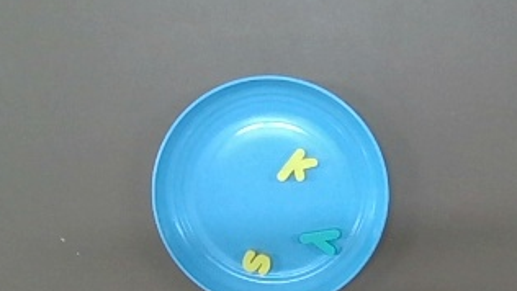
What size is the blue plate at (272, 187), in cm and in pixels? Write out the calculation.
Real span ≈ 19.6 cm
Edge pixels: (186, 109), (353, 275)
Span in pixels = sqrt((353 - 186)^2 + (275 - 109)^2) = 235 px
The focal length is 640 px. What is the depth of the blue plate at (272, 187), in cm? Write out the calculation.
Depth = focal length * real span / span in pixels = 640 * 19.6 / 235 = 53.4 cm
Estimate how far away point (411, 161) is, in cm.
54.4
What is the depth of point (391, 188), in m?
0.548
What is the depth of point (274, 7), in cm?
53.0
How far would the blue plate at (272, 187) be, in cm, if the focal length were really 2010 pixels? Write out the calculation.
Depth = focal length * real span / span in pixels = 2010 * 19.6 / 235 = 167.6 cm
